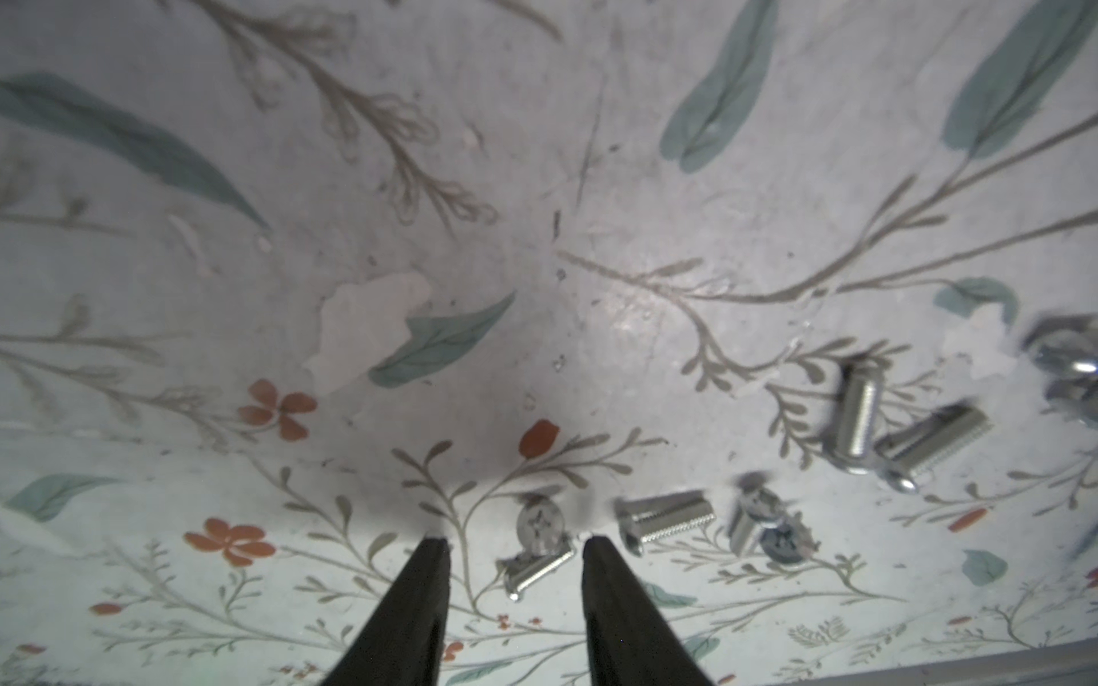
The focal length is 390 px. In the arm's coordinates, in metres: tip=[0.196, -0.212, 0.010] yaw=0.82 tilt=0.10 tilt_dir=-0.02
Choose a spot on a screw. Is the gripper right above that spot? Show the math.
Screw: at (939, 444)
Going straight down, the gripper lands at: (525, 536)
Offset right in the image ≈ 0.101 m
Offset up in the image ≈ 0.023 m
Image right, in the arm's axes = (cos(yaw), sin(yaw)) = (cos(0.82), sin(0.82)) = (0.682, 0.731)
Image up, in the arm's axes = (-sin(yaw), cos(yaw)) = (-0.731, 0.682)
Move = offset right × image right + offset up × image up = 0.101 × (0.682, 0.731) + 0.023 × (-0.731, 0.682) = (0.052, 0.090) m
Goal = tip + move = (0.196, -0.212) + (0.052, 0.090) = (0.248, -0.122) m
Distance to move = √(0.052² + 0.090²) = 0.104 m
Lined up (within 0.02 m)? 0.104 ≥ 0.02, so no
